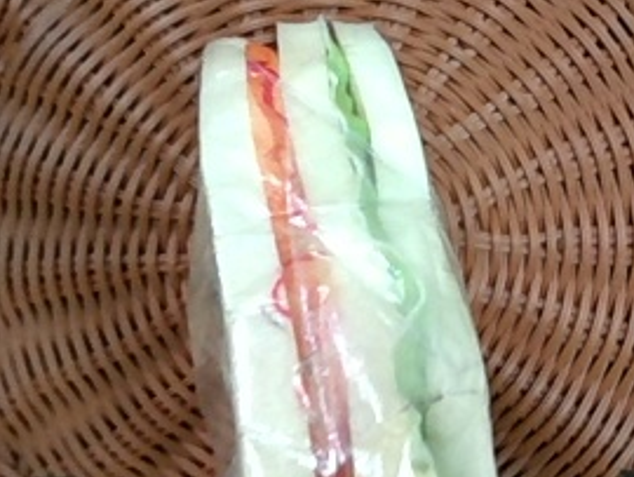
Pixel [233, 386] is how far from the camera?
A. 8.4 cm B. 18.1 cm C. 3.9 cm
B
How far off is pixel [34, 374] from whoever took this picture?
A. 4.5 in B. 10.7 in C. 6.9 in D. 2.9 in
B
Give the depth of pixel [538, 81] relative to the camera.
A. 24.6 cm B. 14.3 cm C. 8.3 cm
A
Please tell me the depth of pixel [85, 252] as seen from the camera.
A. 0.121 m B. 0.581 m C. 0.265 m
C
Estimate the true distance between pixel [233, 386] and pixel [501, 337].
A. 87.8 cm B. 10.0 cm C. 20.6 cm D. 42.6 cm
B
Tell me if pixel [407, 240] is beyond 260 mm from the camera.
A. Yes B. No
B
